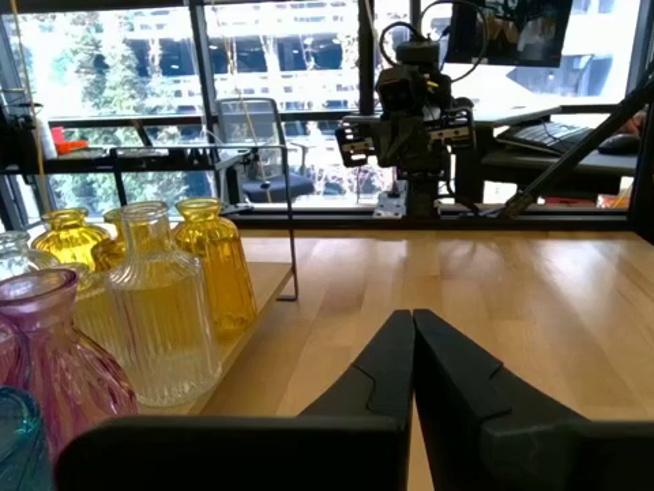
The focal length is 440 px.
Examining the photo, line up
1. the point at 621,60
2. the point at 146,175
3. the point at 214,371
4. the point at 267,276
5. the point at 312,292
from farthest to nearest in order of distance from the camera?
the point at 621,60 → the point at 146,175 → the point at 312,292 → the point at 267,276 → the point at 214,371

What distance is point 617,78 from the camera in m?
2.611

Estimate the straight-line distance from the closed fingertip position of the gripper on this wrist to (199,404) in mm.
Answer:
235

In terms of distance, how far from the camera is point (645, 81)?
1.977 ft

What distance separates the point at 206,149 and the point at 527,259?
1.749m

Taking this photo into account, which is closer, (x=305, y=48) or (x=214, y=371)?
(x=214, y=371)

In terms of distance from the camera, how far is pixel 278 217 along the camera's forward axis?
0.769 metres

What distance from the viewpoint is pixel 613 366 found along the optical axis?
0.357 metres

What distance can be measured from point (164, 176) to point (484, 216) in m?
1.884

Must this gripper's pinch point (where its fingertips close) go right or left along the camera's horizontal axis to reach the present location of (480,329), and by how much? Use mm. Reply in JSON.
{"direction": "right", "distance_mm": 133}

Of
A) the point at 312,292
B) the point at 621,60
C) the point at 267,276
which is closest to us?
the point at 267,276

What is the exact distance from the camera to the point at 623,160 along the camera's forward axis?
768 millimetres

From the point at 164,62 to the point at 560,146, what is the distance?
2.536m

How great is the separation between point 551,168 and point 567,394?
43.8cm

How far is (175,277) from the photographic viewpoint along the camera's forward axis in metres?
0.286

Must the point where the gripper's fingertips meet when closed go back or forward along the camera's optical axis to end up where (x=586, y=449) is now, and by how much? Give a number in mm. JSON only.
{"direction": "back", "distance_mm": 74}

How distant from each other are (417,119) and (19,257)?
42.1cm

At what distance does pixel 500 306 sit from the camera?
46.6cm

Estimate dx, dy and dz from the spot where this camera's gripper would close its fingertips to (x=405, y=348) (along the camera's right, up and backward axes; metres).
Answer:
(-0.006, 0.002, 0.027)

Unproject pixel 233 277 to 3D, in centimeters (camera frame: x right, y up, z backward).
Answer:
(-7.3, -2.6, -36.0)

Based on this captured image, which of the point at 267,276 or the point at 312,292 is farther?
the point at 312,292

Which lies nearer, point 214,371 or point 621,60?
point 214,371

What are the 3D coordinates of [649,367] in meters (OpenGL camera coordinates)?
(0.277, -0.105, -0.351)

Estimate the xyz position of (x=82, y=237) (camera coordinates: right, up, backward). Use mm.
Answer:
(-199, 6, -379)

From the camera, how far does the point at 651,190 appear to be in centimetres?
62.0

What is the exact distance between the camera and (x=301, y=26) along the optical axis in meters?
2.622

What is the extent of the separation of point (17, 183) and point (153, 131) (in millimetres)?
798
